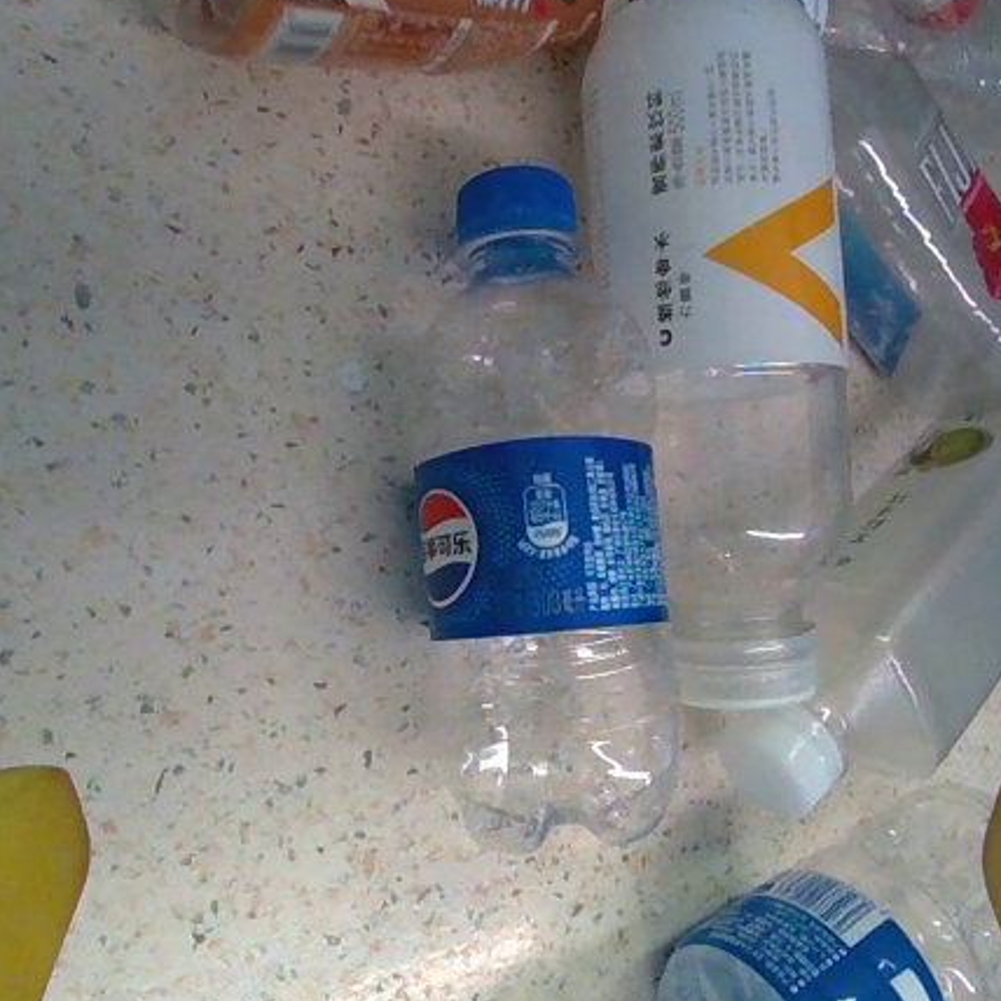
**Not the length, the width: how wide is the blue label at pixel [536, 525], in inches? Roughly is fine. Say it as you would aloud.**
Two inches.

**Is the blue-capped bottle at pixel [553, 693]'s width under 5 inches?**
Yes.

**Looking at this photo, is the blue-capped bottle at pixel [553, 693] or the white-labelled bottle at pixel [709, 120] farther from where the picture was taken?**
The white-labelled bottle.

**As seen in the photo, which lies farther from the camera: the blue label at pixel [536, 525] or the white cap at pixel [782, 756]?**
The white cap.

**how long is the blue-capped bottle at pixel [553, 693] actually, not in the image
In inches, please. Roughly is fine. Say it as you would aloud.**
Six inches.

